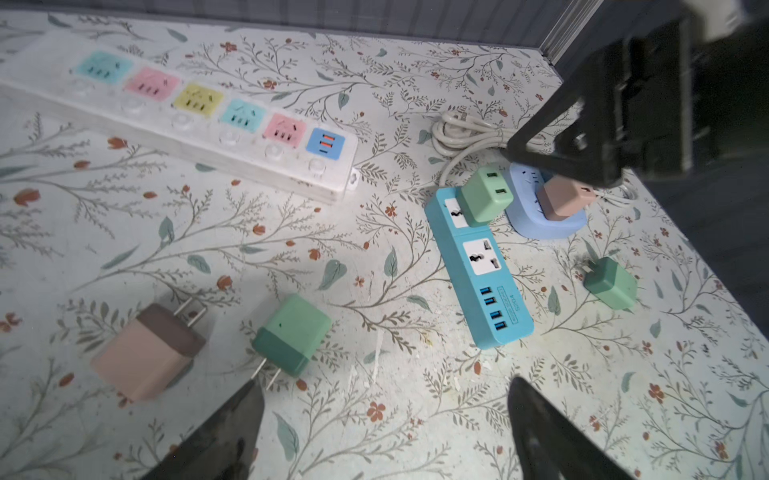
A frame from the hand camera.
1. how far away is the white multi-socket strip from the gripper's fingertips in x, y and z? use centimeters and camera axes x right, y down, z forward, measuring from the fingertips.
[-18.6, -16.7, 16.2]
